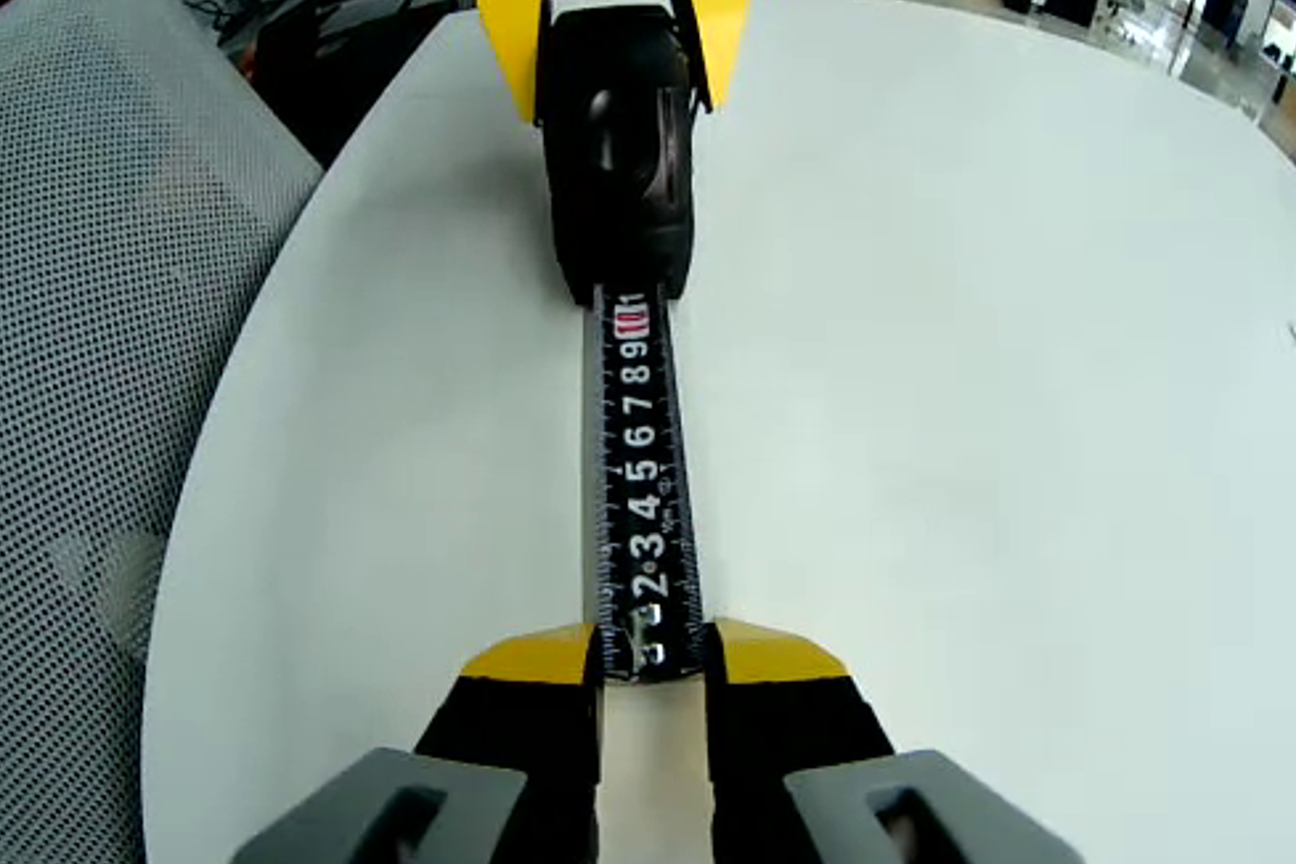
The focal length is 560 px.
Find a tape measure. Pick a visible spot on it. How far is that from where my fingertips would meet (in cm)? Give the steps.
Where the fingertips would meet: at (654, 619), depth ≈ 12.5 cm
Tape measure: at (645, 520), depth ≈ 12.8 cm
Forward = object depth - fingertip depth = 12.8 - 12.5 = 0.3 cm
Right of the fingertips ≈ -0.2 cm
Down from the fingertips ≈ -2.5 cm
Straight-line distance = √(forward² + right² + down²) = √(0.3² + (-0.2)² + (-2.5)²) = 2.5 cm
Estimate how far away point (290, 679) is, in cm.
11.5
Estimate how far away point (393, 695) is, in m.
0.115
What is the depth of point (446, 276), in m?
0.205
